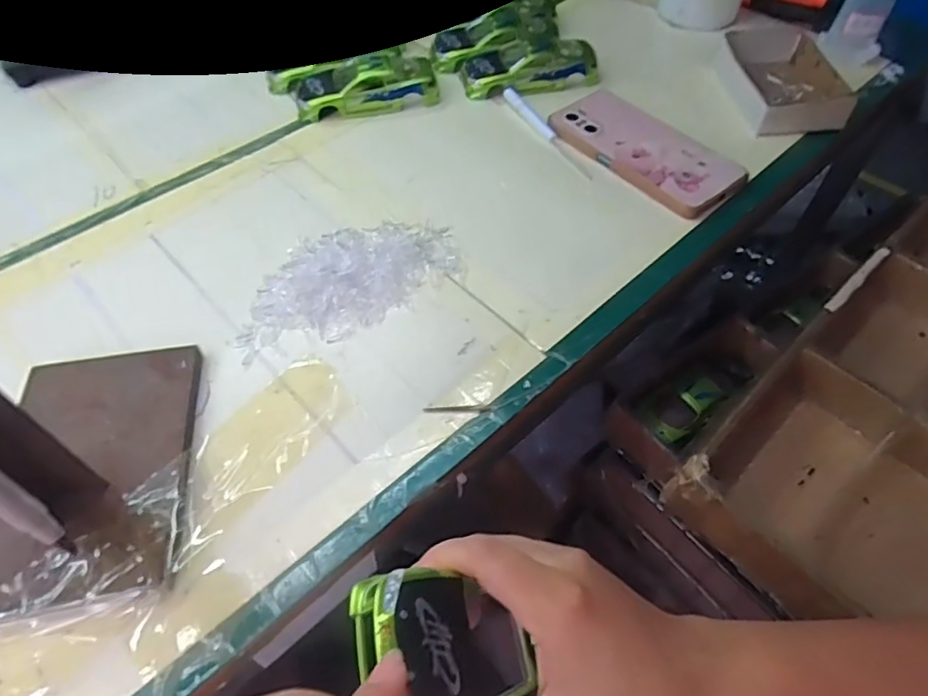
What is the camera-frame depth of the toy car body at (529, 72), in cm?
56.1
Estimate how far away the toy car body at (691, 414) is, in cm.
48.3
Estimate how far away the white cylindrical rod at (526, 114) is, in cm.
52.9
